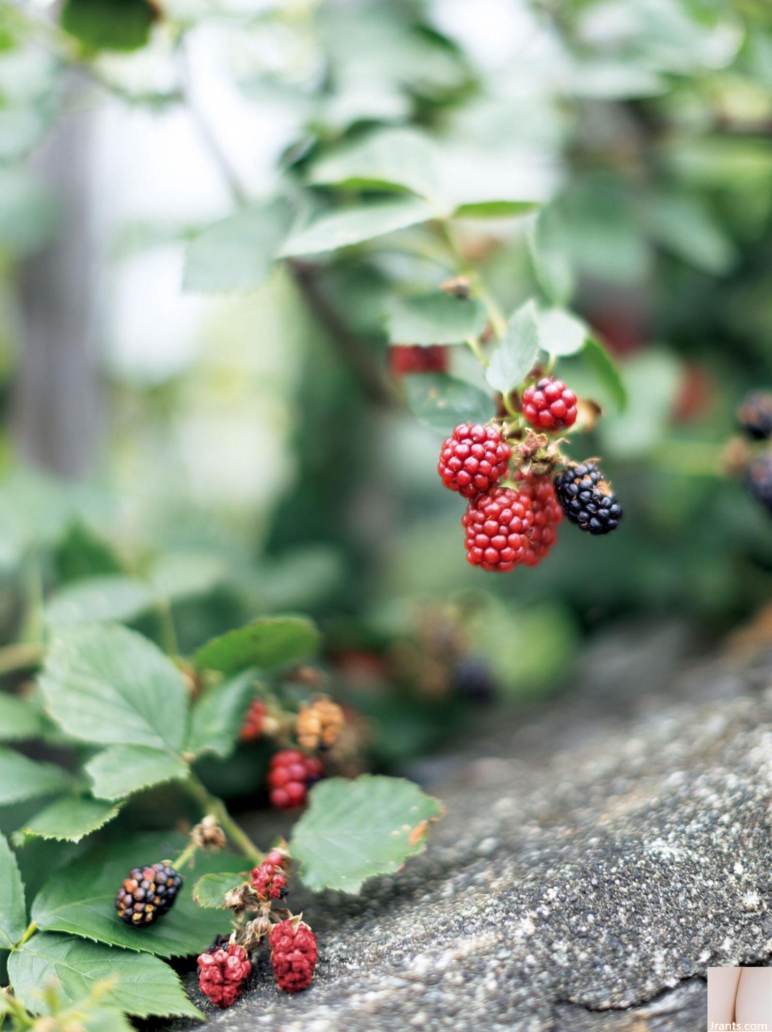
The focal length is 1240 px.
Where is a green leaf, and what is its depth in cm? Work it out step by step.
Position in the image: (101, 884)
Edge pixels: (35, 899), (237, 880)
Size in the image = sqrt((237 - 35)^2 + (899 - 880)^2) = 203 px
Actual size ≈ 4.5 cm
Depth = focal length * actual size / size in the image = 1240 * 4.5 / 203 = 27.5 cm
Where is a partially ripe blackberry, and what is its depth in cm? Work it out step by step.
Position in the image: (497, 528)
Edge pixels: (488, 568), (507, 487)
Size in the image = sqrt((507 - 488)^2 + (568 - 487)^2) = 83 px
Actual size ≈ 1.8 cm
Depth = focal length * actual size / size in the image = 1240 * 1.8 / 83 = 26.9 cm
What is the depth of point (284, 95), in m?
0.37
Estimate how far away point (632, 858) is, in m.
0.28
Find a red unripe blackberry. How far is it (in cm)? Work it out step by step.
Position in the image: (541, 517)
Edge pixels: (536, 564), (542, 477)
Size in the image = sqrt((542 - 536)^2 + (564 - 477)^2) = 87 px
Actual size ≈ 2.0 cm
Depth = focal length * actual size / size in the image = 1240 * 2.0 / 87 = 28.5 cm
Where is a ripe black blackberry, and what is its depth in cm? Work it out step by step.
Position in the image: (587, 498)
Edge pixels: (564, 469), (611, 530)
Size in the image = sqrt((611 - 564)^2 + (530 - 469)^2) = 77 px
Actual size ≈ 1.7 cm
Depth = focal length * actual size / size in the image = 1240 * 1.7 / 77 = 27.4 cm
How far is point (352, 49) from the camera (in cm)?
39.2
